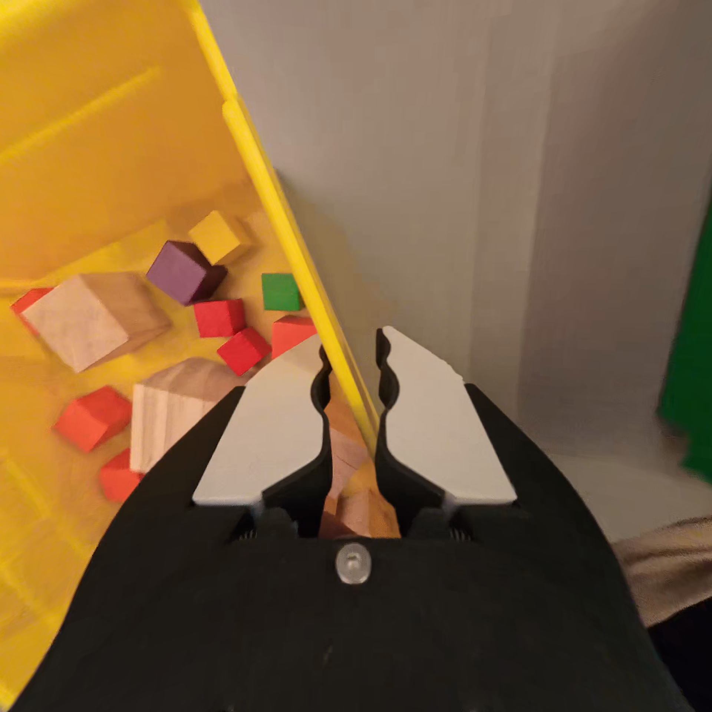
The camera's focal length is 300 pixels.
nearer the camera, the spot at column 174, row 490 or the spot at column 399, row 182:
the spot at column 174, row 490
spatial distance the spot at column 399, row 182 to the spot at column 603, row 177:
4.4 in
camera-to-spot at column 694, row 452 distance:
6.9 in
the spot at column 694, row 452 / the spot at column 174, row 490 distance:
10.4 in
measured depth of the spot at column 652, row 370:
7.7 in
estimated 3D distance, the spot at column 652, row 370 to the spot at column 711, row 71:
6.3 in
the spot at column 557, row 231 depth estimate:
6.8 in
